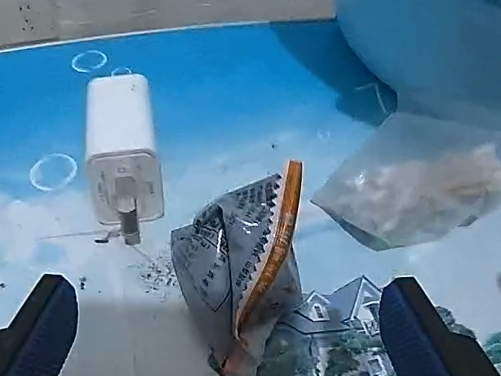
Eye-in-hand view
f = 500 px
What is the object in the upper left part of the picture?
A white plug-in charger

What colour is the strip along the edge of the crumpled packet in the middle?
The strip is orange.

how far is it the grey-orange snack wrapper at (248, 282) to the object at (468, 61)
(Unit: centimetres) No need to be exact.
About 13 centimeters

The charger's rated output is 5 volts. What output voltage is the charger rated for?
5 volts

Quick check: the white charger at (119, 151) wider than 3.5 centimeters?
No

Given the grey-orange snack wrapper at (248, 282) and the object at (468, 61), return the one farther from the camera.
The object at (468, 61)

What does the white charger at (119, 151) measure lengthwise? (Unit: centimetres) No need to be exact.
About 7 centimeters

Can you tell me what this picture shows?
A gripper is held over a surface printed with a blue sky and a house, on which lie a white charger, a crumpled grey and orange wrapper and a translucent whitish bag or wrapper.

